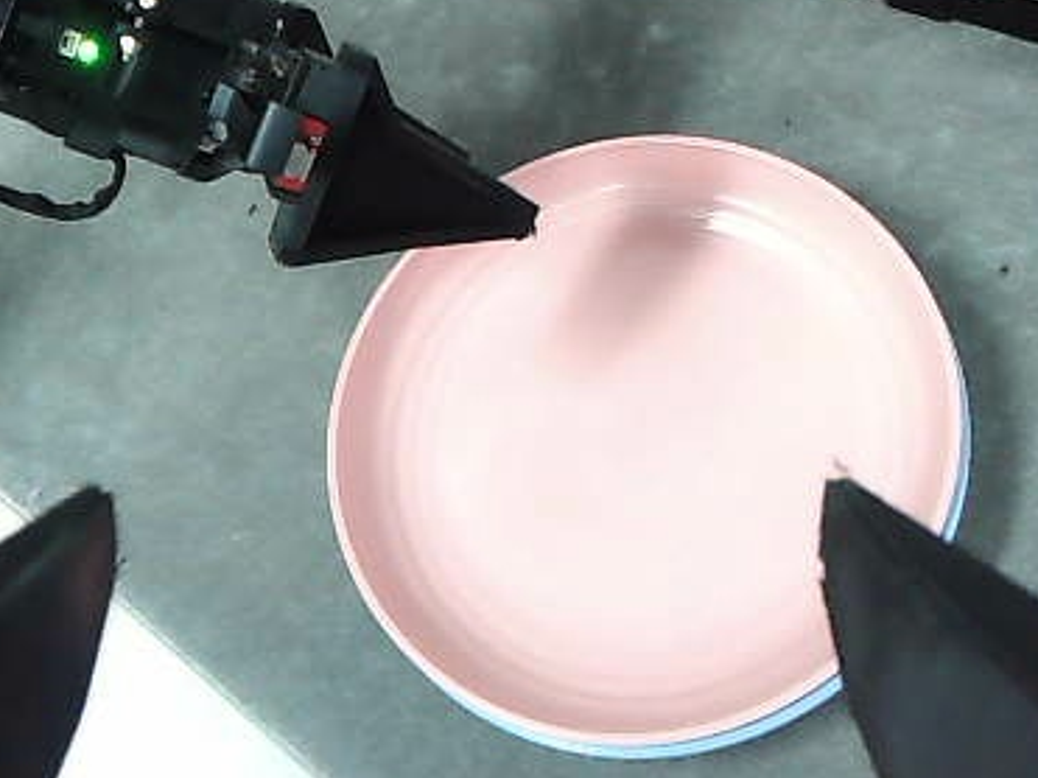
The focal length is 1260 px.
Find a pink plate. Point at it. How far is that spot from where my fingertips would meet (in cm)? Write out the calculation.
Where the fingertips would meet: pixel (477, 525), depth ≈ 12.3 cm
Pink plate: pixel (597, 415), depth ≈ 43.1 cm
Forward = object depth - fingertip depth = 43.1 - 12.3 = 30.8 cm
Right of the fingertips ≈ 4.3 cm
Down from the fingertips ≈ 3.6 cm
Distance = √(forward² + right² + down²) = √(30.8² + 4.3² + 3.6²) = 31.3 cm
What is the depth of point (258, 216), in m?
0.54
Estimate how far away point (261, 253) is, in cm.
53.3
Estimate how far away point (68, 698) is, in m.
0.11
